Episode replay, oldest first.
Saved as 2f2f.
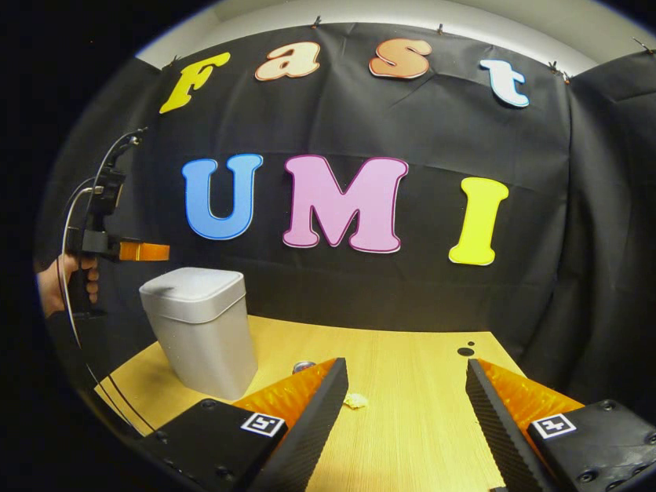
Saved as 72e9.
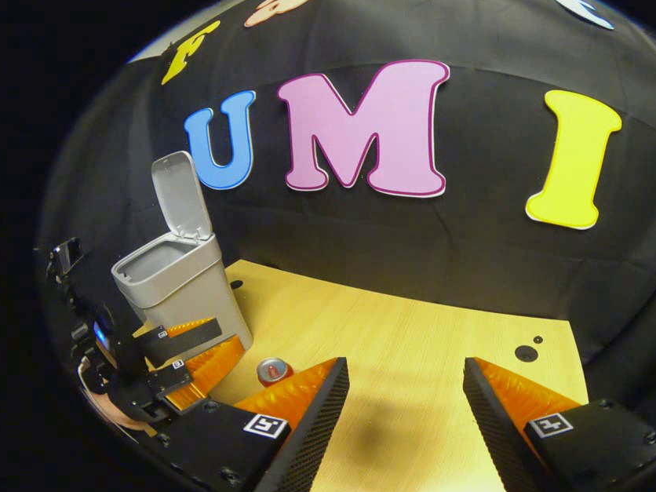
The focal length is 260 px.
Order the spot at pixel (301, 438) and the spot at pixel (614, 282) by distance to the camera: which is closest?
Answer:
spot at pixel (301, 438)
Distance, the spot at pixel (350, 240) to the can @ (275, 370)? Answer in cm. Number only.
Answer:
38.1
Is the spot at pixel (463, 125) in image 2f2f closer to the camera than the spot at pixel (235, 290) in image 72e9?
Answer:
yes
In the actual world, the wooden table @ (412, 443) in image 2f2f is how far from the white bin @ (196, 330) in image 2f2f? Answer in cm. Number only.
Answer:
48.2
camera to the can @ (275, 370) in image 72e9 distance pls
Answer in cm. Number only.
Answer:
34.1
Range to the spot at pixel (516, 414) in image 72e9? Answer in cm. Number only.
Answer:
5.6
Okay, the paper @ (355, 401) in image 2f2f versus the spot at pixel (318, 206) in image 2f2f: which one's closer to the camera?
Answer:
paper @ (355, 401) in image 2f2f
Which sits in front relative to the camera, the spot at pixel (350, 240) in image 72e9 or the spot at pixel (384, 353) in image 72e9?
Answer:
spot at pixel (384, 353) in image 72e9
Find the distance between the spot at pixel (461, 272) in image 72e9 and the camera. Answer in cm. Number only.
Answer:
50.3
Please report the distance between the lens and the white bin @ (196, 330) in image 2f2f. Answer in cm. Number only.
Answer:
41.1
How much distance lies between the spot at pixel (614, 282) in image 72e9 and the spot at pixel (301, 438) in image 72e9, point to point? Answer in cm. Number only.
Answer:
67.3
